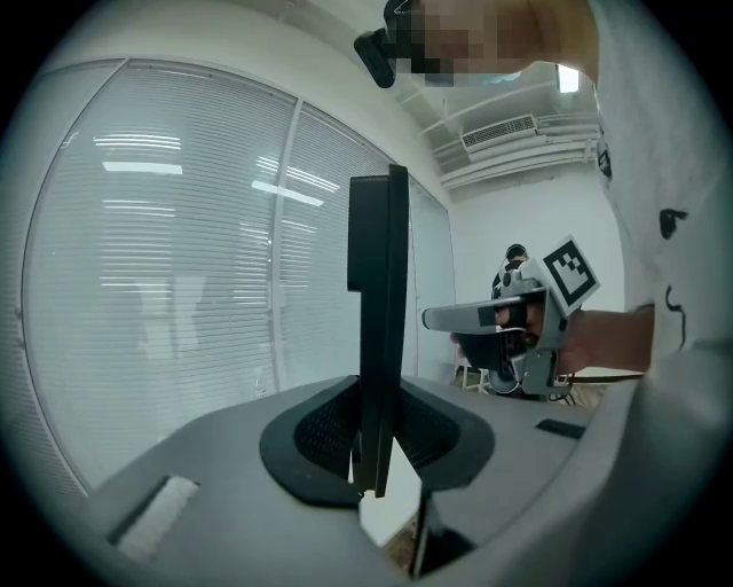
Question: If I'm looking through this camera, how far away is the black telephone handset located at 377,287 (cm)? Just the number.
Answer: 8.0

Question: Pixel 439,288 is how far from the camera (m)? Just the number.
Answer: 1.735

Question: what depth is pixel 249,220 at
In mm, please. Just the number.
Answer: 576

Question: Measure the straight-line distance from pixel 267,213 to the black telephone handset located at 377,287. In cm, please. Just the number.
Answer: 76.4

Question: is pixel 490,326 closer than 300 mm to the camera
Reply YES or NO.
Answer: YES.

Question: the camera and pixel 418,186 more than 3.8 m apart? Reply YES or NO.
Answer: NO.

